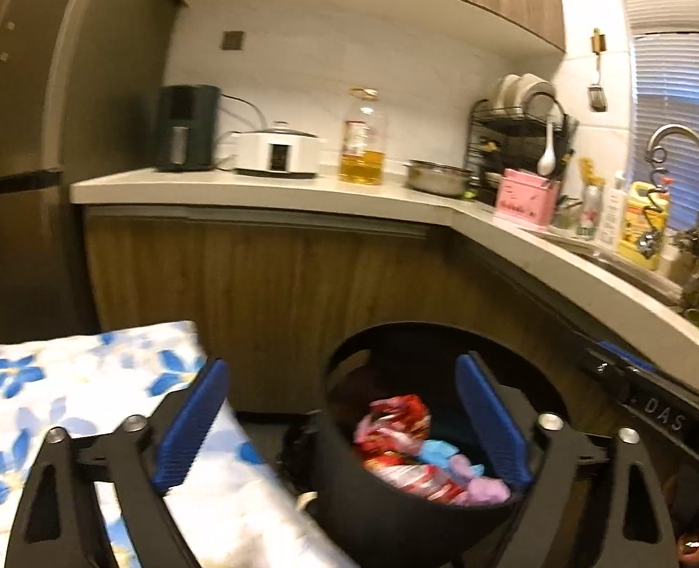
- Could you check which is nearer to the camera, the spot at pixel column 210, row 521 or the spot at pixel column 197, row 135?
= spot at pixel column 210, row 521
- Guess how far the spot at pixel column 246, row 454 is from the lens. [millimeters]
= 242
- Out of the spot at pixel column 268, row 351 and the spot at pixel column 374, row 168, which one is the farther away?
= spot at pixel column 374, row 168
